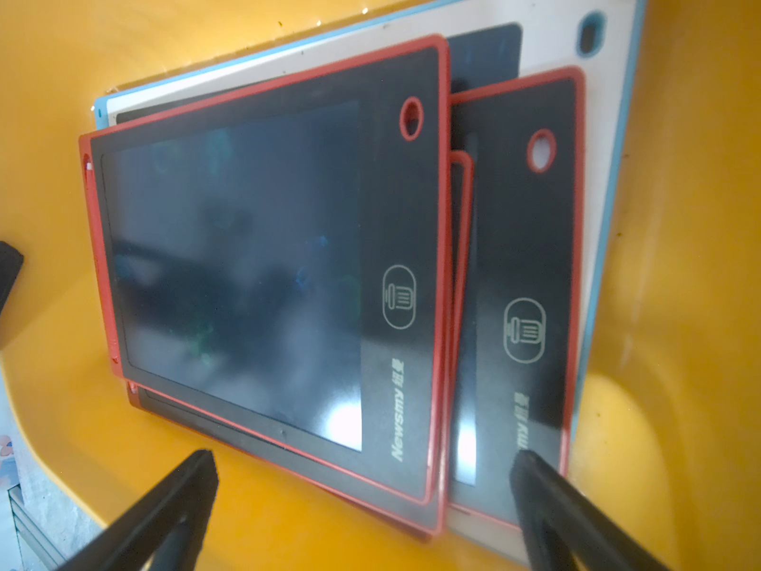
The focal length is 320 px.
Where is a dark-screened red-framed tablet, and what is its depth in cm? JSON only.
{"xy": [519, 120], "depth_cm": 9.5}
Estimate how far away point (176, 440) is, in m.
0.205
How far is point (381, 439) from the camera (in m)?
0.124
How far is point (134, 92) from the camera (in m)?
0.181
